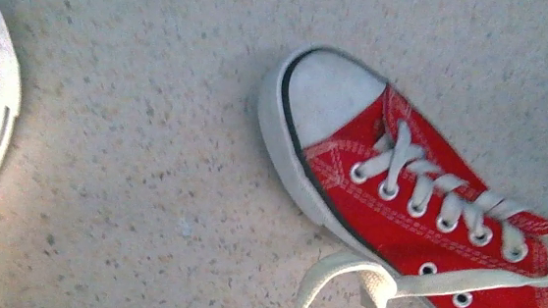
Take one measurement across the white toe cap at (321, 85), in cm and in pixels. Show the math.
True size: about 3.9 cm
Edge pixels: (301, 59), (348, 121)
Size in pixels = sqrt((348 - 301)^2 + (121 - 59)^2) = 78 px
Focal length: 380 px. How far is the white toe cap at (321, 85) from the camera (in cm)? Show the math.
Distance from the camera = focal length * true size / size in pixels = 380 * 3.9 / 78 = 19.0 cm
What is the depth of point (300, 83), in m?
0.19
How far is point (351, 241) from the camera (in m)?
0.20
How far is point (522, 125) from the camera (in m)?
0.27
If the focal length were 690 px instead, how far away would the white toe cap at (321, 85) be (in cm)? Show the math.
Distance from the camera = focal length * true size / size in pixels = 690 * 3.9 / 78 = 34.5 cm
